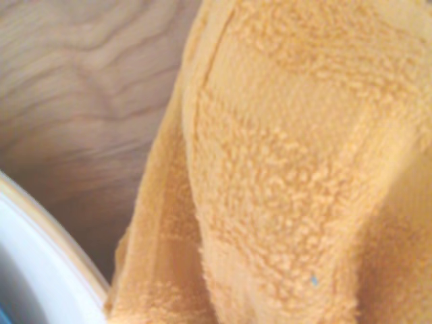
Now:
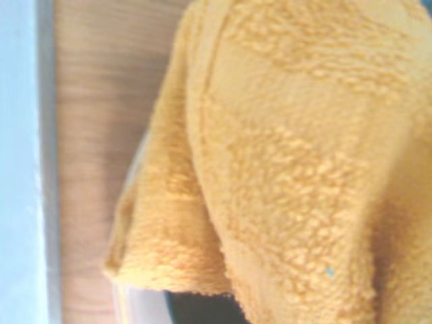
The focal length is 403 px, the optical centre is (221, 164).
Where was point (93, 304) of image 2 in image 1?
out of view
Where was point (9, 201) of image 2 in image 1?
out of view
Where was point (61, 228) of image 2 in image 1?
out of view
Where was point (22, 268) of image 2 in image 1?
out of view
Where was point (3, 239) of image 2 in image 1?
out of view
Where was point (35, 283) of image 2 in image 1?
out of view
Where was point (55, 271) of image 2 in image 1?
out of view
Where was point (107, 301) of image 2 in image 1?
out of view
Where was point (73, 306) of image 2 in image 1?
out of view
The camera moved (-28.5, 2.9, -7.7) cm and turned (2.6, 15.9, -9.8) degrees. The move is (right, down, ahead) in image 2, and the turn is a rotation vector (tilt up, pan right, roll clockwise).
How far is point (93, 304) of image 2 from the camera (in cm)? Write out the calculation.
Match in image 1: out of view, so can't triangulate
Estimated depth ~ 18.7 cm
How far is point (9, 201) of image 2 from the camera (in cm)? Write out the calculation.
Match in image 1: out of view, so can't triangulate
Estimated depth ~ 16.8 cm
